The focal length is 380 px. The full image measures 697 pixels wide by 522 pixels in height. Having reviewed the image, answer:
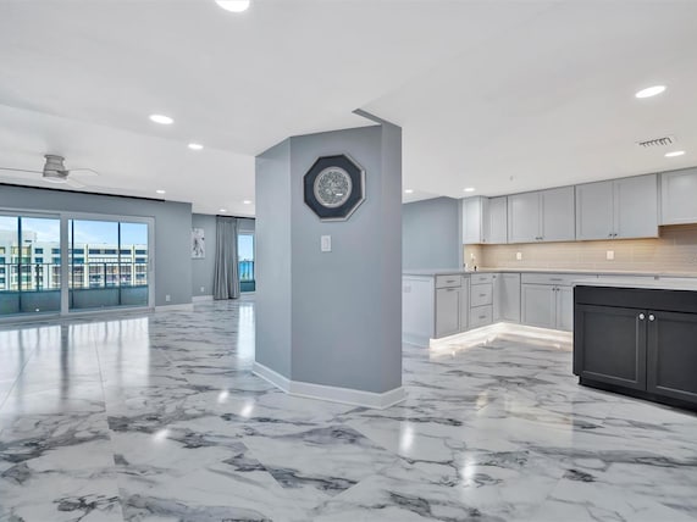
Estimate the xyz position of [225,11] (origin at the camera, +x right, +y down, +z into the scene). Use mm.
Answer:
(-525, -1060, 1608)

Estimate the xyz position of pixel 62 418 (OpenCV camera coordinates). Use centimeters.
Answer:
(-195, 108, 257)

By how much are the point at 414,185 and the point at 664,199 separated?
3.08 meters

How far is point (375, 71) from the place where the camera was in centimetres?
212

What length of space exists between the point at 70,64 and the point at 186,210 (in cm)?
673

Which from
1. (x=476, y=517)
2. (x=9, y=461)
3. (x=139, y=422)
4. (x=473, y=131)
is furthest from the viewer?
(x=473, y=131)

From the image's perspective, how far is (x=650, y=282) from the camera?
2949 millimetres

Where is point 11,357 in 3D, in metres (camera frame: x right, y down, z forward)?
(-3.73, 1.07, 4.15)

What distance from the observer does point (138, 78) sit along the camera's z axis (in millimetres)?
2181

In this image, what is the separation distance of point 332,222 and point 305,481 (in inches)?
70.7

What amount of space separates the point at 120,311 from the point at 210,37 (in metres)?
7.25

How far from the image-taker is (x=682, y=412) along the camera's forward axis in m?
2.69

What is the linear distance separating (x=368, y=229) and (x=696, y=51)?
2.12m

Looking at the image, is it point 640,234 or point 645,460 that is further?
point 640,234

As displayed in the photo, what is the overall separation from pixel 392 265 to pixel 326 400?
117 centimetres

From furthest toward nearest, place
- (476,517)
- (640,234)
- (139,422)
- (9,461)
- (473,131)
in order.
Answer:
1. (640,234)
2. (473,131)
3. (139,422)
4. (9,461)
5. (476,517)

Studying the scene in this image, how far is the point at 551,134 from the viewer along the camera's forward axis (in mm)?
3440

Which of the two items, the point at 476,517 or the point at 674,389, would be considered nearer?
the point at 476,517

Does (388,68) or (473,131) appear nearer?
(388,68)

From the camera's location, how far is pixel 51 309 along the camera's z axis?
7291 millimetres

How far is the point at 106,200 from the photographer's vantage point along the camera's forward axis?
732cm

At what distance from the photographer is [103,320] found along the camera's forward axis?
22.1 ft

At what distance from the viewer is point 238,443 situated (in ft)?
7.34
